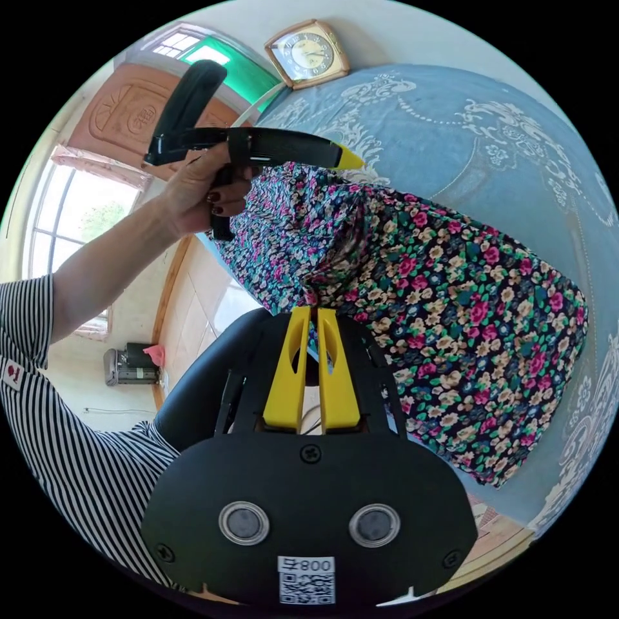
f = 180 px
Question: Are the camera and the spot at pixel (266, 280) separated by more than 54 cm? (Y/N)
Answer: N

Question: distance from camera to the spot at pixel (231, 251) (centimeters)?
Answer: approx. 37.8 cm

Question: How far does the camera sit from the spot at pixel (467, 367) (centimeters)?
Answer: approx. 13.8 cm

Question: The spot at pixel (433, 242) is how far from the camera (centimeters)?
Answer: approx. 16.9 cm

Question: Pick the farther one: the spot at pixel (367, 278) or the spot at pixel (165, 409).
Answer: the spot at pixel (165, 409)

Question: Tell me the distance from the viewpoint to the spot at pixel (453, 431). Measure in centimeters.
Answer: approx. 13.2 cm

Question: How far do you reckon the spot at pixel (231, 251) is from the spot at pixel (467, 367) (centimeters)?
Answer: approx. 45.9 cm

